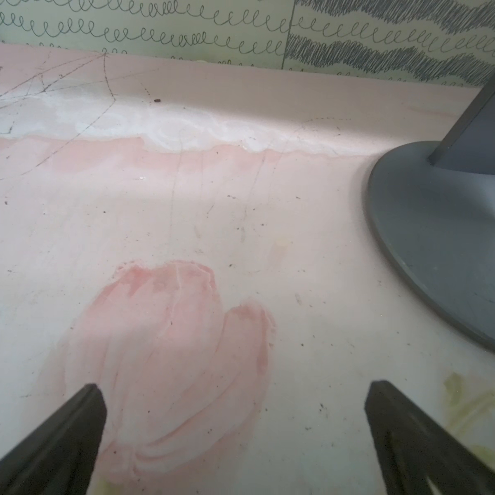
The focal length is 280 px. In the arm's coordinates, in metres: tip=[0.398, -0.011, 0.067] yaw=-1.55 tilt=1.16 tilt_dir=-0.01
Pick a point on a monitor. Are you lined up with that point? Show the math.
Monitor: at (489, 266)
Going straight down, the gripper lands at: (231, 424)
Error right in the picture ≈ 0.174 m
Error up in the picture ≈ 0.086 m
Picture right, in the arm's axes = (cos(yaw), sin(yaw)) = (cos(-1.55), sin(-1.55)) = (0.021, -1.000)
Picture up, in the arm's axes = (-sin(yaw), cos(yaw)) = (1.000, 0.021)
Move = error right × picture right + error up × picture up = 0.174 × (0.021, -1.000) + 0.086 × (1.000, 0.021) = (0.090, -0.172) m
New position = tip + move = (0.398, -0.011) + (0.090, -0.172) = (0.488, -0.183) m
Length of the move = √(0.090² + (-0.172)²) = 0.194 m
Lined up (within 0.02 m)? 0.194 ≥ 0.02, so no
